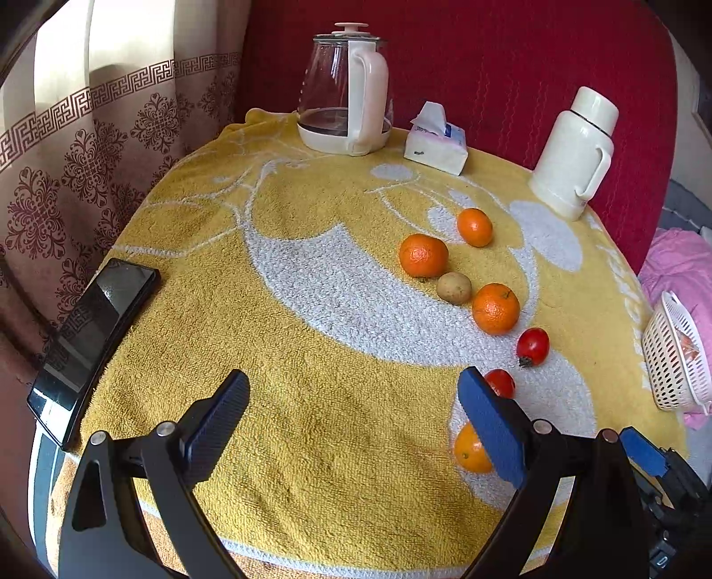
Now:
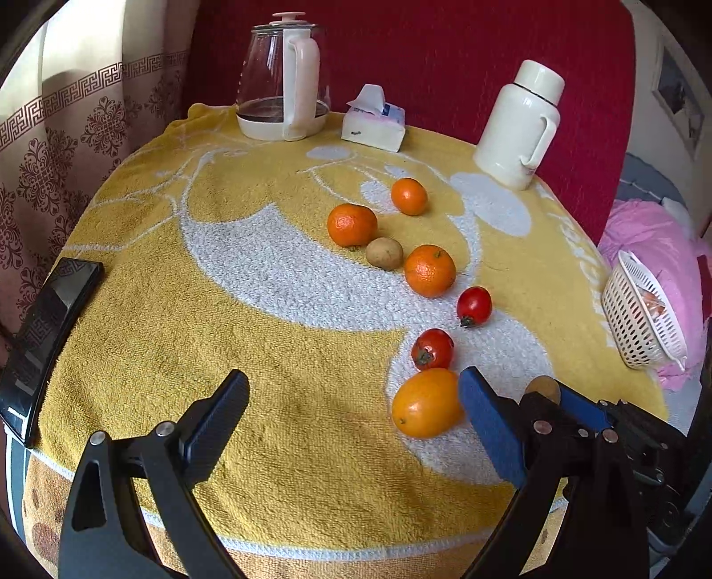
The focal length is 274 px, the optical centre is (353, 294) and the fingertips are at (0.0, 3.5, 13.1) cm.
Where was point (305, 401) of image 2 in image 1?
[374, 432]
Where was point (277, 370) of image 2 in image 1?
[349, 401]
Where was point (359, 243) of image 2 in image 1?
[429, 275]
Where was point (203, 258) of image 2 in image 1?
[271, 277]
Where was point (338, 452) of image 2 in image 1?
[402, 483]
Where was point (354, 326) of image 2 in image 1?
[424, 361]
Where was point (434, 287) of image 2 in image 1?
[500, 327]
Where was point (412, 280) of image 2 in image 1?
[480, 318]
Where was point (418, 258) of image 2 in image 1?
[487, 298]
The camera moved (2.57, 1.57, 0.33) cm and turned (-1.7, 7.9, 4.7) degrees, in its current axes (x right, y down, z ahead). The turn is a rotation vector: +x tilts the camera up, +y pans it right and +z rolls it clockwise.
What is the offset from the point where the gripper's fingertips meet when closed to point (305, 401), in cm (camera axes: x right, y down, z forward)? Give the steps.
Match in image 1: (374, 432)
Lens distortion: too large to triangulate
Depth ≈ 14.4 cm
Right of the camera ≈ -2.7 cm
Down from the camera ≈ 6.0 cm
From the fingertips = (right, down, depth) − fingertips = (-2.7, 6.0, 14.4) − (0.0, 3.5, 13.1) = (-2.7, 2.5, 1.3) cm
Would the fingertips close on that exact spot? no
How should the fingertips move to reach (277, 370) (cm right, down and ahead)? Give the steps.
Match in image 1: (349, 401)
Lens distortion: too large to triangulate
Depth ≈ 15.2 cm
Right of the camera ≈ -4.5 cm
Down from the camera ≈ 4.5 cm
From the fingertips = (right, down, depth) − fingertips = (-4.5, 4.5, 15.2) − (0.0, 3.5, 13.1) = (-4.5, 1.0, 2.1) cm
Would the fingertips close on that exact spot? no
